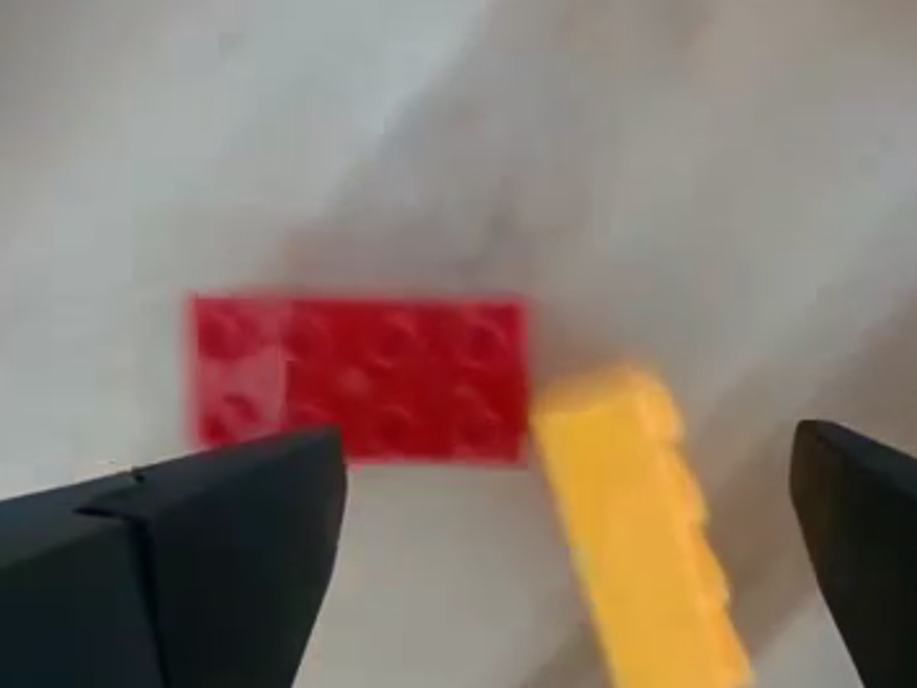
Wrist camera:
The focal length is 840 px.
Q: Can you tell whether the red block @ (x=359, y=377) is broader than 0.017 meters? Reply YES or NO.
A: YES
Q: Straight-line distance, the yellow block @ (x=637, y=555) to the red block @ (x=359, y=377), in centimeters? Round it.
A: 6 centimeters
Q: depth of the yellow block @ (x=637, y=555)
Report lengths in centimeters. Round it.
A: 14 centimeters
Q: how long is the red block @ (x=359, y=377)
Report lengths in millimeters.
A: 59 millimeters
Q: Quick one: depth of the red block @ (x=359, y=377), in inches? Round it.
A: 6 inches
